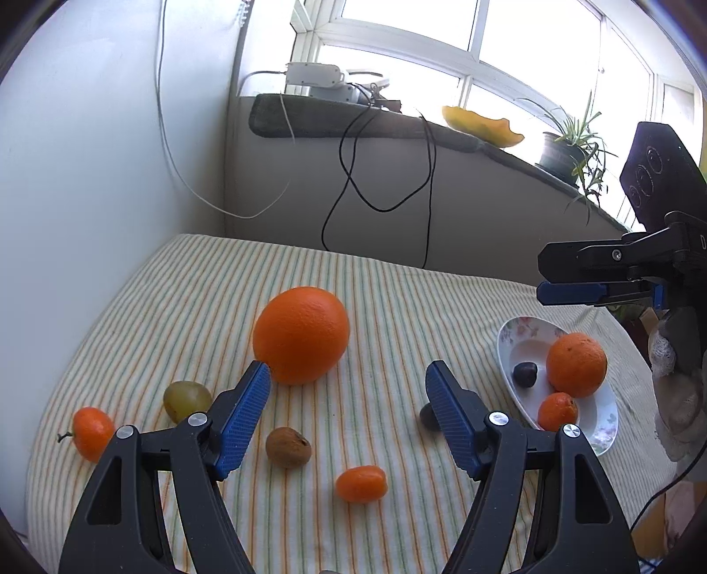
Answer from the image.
So how far away from us is the dark plum at (x=525, y=374) in this picture?
=> ~20.4 cm
The grey ledge at (x=336, y=115) and the green fruit at (x=187, y=400): which is further from the camera?
=> the grey ledge
Of the two, the brown kiwi at (x=288, y=447) and the large orange at (x=302, y=334), which one is farther back?
=> the large orange
